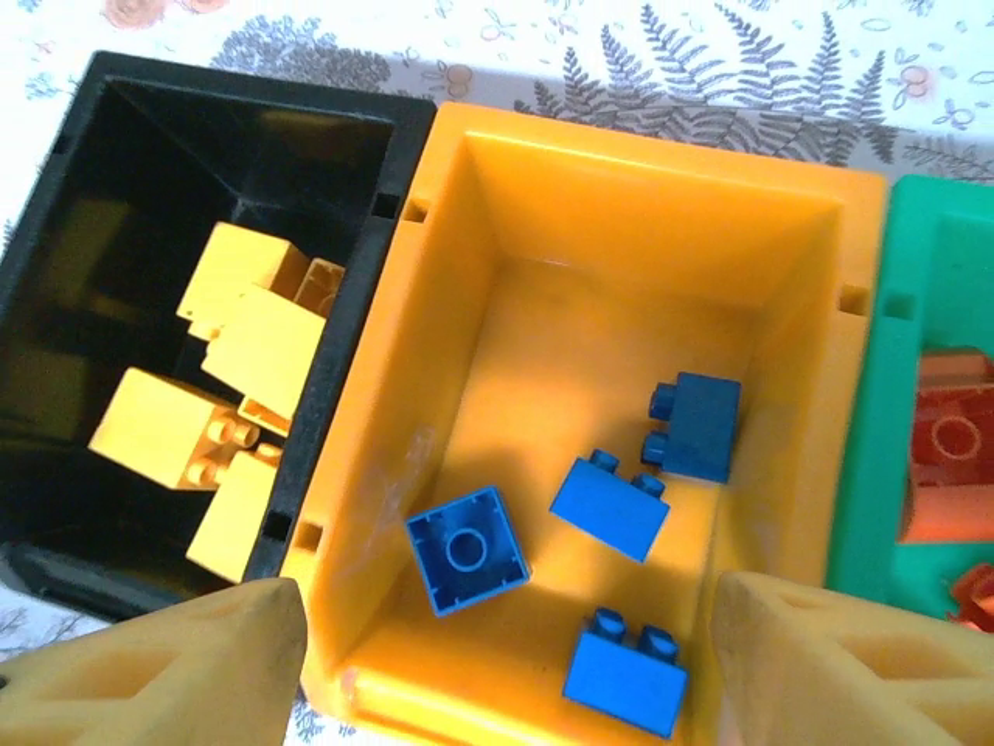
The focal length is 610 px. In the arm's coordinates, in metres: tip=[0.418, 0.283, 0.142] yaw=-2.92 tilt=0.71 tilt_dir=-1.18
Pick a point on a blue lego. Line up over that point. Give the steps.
Blue lego: at (468, 550)
Spot straight below the gripper: (559, 565)
Gap right in the image ≈ -0.028 m
Gap up in the image ≈ 0.006 m
Image right, in the arm's axes = (cos(yaw), sin(yaw)) = (cos(-2.92), sin(-2.92)) = (-0.976, -0.220)
Image up, in the arm's axes = (-sin(yaw), cos(yaw)) = (0.220, -0.976)
Move = gap right × image right + gap up × image up = -0.028 × (-0.976, -0.220) + 0.006 × (0.220, -0.976) = (0.029, 0.000) m
Goal = tip + move = (0.418, 0.283) + (0.029, 0.000) = (0.447, 0.283) m
Length of the move = √(0.029² + 0.000²) = 0.029 m
Lined up already (within 0.02 m)? 0.029 ≥ 0.02, so no
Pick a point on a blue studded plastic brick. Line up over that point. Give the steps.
Blue studded plastic brick: at (637, 684)
Spot straight below the gripper: (559, 565)
Gap right in the image ≈ 0.022 m
Gap up in the image ≈ -0.032 m
Image right, in the arm's axes = (cos(yaw), sin(yaw)) = (cos(-2.92), sin(-2.92)) = (-0.976, -0.220)
Image up, in the arm's axes = (-sin(yaw), cos(yaw)) = (0.220, -0.976)
Move = gap right × image right + gap up × image up = 0.022 × (-0.976, -0.220) + (-0.032) × (0.220, -0.976) = (-0.029, 0.026) m
Goal = tip + move = (0.418, 0.283) + (-0.029, 0.026) = (0.389, 0.309) m
Length of the move = √((-0.029)² + 0.026²) = 0.039 m
Lined up already (within 0.02 m)? 0.039 ≥ 0.02, so no
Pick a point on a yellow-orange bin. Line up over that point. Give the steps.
Yellow-orange bin: at (575, 264)
Spot straight below the gripper: (559, 565)
Gap right in the image ≈ 0.011 m
Gap up in the image ≈ 0.107 m
Image right, in the arm's axes = (cos(yaw), sin(yaw)) = (cos(-2.92), sin(-2.92)) = (-0.976, -0.220)
Image up, in the arm's axes = (-sin(yaw), cos(yaw)) = (0.220, -0.976)
Move = gap right × image right + gap up × image up = 0.011 × (-0.976, -0.220) + 0.107 × (0.220, -0.976) = (0.013, -0.107) m
Goal = tip + move = (0.418, 0.283) + (0.013, -0.107) = (0.431, 0.176) m
Length of the move = √(0.013² + (-0.107)²) = 0.108 m
Lined up already (within 0.02 m)? 0.108 ≥ 0.02, so no
